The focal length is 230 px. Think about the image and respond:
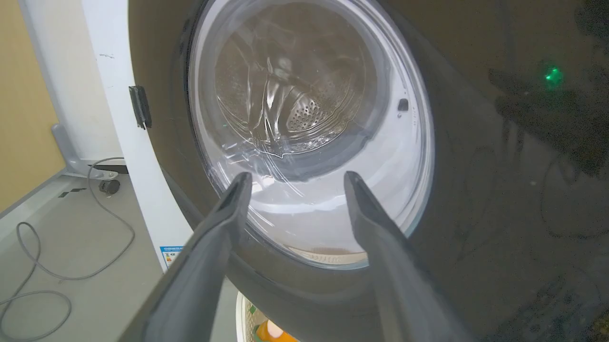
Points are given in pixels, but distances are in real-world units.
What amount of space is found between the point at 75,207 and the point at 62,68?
48.7 centimetres

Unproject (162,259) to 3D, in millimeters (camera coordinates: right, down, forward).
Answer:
(-326, 222, 539)

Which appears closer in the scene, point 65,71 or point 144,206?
point 144,206

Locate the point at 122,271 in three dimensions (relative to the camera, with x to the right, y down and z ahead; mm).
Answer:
(-479, 287, 604)

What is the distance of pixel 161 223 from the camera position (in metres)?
0.48

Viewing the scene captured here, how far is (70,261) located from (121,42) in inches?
26.14

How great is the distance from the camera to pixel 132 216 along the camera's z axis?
2.557ft

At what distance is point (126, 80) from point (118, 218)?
2.090 ft

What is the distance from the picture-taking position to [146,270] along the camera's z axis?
612 mm

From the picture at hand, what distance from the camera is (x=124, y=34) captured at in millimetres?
312

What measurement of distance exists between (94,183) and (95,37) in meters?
0.86

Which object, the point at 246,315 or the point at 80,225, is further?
the point at 80,225

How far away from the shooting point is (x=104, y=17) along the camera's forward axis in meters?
0.30

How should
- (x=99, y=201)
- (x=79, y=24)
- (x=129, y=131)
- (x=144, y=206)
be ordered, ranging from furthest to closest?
(x=99, y=201), (x=79, y=24), (x=144, y=206), (x=129, y=131)

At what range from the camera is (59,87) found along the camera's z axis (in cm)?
77.8

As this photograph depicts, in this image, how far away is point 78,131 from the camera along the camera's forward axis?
866 millimetres

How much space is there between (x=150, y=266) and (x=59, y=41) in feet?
2.58

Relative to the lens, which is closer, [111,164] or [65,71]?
[65,71]

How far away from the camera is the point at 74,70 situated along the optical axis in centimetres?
75.9

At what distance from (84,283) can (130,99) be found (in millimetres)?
542

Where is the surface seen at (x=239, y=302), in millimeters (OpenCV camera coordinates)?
(-116, 258, 430)

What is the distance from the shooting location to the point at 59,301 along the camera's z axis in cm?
51.9

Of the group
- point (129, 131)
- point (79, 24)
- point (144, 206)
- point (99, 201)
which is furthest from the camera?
point (99, 201)
